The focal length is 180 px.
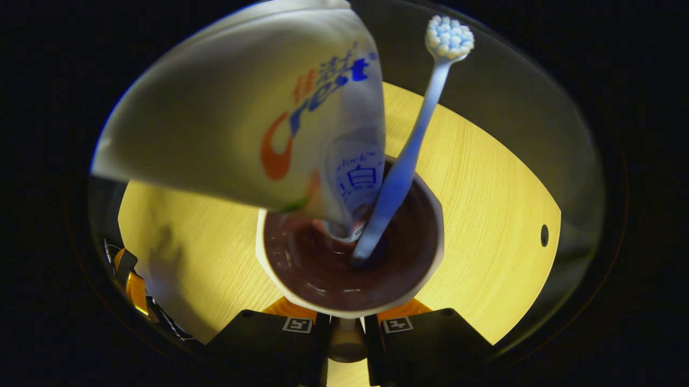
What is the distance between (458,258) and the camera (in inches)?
6.14

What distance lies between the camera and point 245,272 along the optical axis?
0.507ft

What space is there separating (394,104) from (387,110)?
0.03 meters

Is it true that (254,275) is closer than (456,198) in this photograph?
Yes

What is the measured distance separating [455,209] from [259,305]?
26.0 centimetres

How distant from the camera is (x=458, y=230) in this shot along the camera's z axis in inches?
6.64

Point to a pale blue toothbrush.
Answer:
[417,134]

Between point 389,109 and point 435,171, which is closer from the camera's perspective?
point 435,171

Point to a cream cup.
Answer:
[345, 250]

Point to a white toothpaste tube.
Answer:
[253, 118]

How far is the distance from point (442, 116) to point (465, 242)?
0.762ft

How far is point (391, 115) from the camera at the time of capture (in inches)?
9.09

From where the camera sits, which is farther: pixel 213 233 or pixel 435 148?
pixel 435 148

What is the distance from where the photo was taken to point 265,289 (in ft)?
0.49

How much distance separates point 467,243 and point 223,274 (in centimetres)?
29.8

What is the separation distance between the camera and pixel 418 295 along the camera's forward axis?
14.4 centimetres

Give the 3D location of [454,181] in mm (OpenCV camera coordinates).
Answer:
(139, -24, 191)

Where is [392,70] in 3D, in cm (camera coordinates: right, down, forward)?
(8.3, -26.0, 21.9)

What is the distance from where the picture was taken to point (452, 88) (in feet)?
0.62

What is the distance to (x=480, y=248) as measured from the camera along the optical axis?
0.16m
